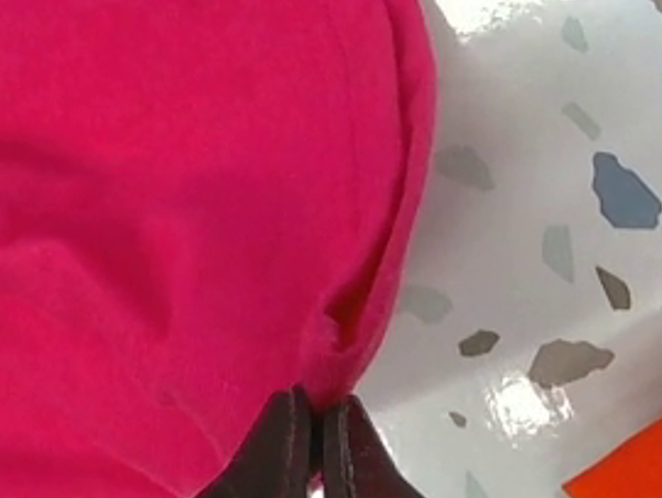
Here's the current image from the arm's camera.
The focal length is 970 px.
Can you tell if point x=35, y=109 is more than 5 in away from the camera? Yes.
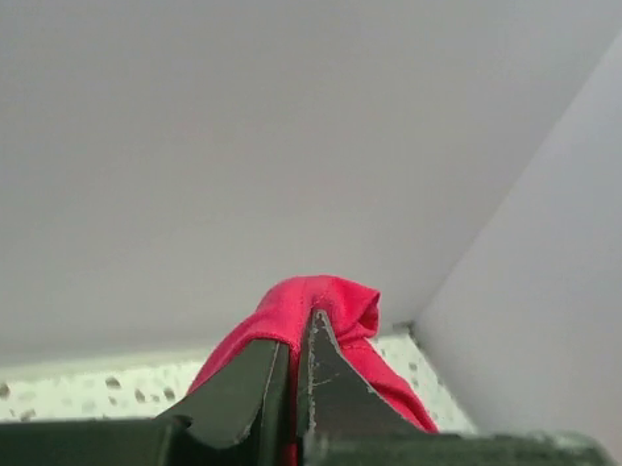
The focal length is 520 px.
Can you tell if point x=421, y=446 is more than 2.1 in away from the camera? No.
